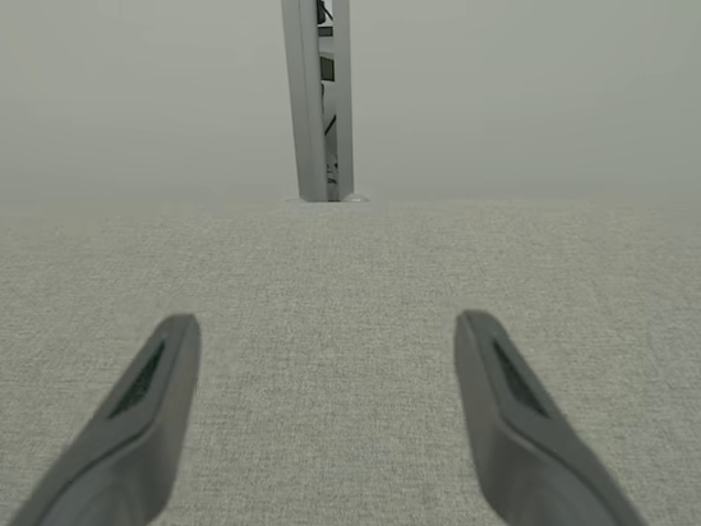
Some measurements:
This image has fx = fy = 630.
Question: How far back from pixel 346,235 is pixel 229,170 along the optical axis? Measure in centimetres. No need to be exact. Write numbers in words.
Answer: Thirty-four centimetres.

Question: Tell me the distance from the viewpoint to pixel 452,97. Measure in centimetres. No need to be exact. Write numbers in words.
Answer: Sixty-nine centimetres.

Question: How far back from the lens is pixel 617,401? Measure in centimetres. No need to be exact. Write numbers in words.
Answer: Twenty-six centimetres.

Question: how far apart pixel 617,401 and pixel 557,175
Measure in centimetres. No need to be exact. Write numbers in words.
Answer: Fifty-one centimetres.

Question: Has pixel 557,175 got more than 200 centimetres of space between it and the camera? Yes or no?
Answer: No.

